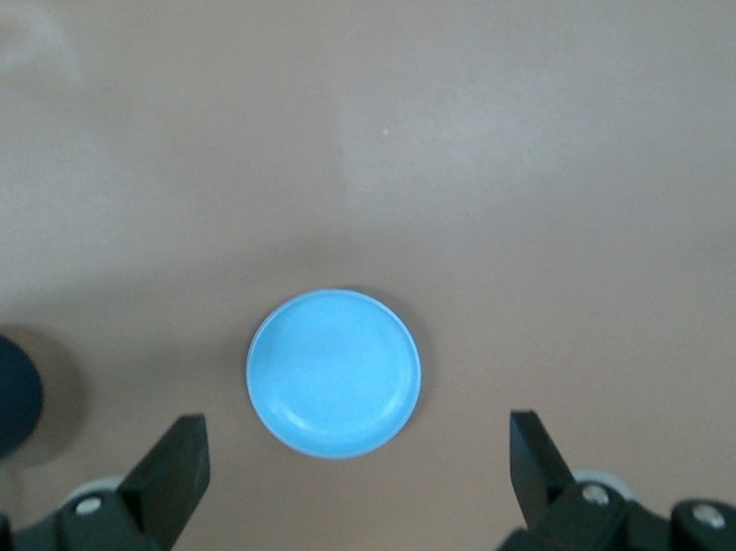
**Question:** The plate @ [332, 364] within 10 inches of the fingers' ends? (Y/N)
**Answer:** N.

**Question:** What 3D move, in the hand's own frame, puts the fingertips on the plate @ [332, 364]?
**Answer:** 2.2 inches left, 5.6 inches down and 16.7 inches forward.

